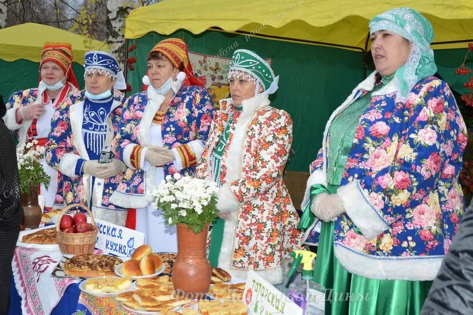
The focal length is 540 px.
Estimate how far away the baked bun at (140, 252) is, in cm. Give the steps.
Edges: (131, 258), (150, 247)
True span ≈ 10.1 cm
Span in the image = √((150 - 131)² + (258 - 247)²) = 22 px
Distance from the camera = focal length · true span / span in the image = 540 · 10.1 / 22 = 247.9 cm
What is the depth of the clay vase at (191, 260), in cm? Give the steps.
Edges: (186, 225), (185, 295)
True span ≈ 26.4 cm
Span in the image = √((186 - 185)² + (295 - 225)²) = 70 px
Distance from the camera = focal length · true span / span in the image = 540 · 26.4 / 70 = 203.7 cm
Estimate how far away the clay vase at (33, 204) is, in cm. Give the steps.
Edges: (31, 186), (33, 229)
True span ≈ 25.5 cm
Span in the image = √((33 - 31)² + (229 - 186)²) = 43 px
Distance from the camera = focal length · true span / span in the image = 540 · 25.5 / 43 = 320.2 cm
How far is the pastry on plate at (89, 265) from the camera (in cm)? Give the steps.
Edges: (62, 268), (122, 261)
True span ≈ 26.4 cm
Span in the image = √((122 - 62)² + (268 - 261)²) = 60 px
Distance from the camera = focal length · true span / span in the image = 540 · 26.4 / 60 = 237.6 cm
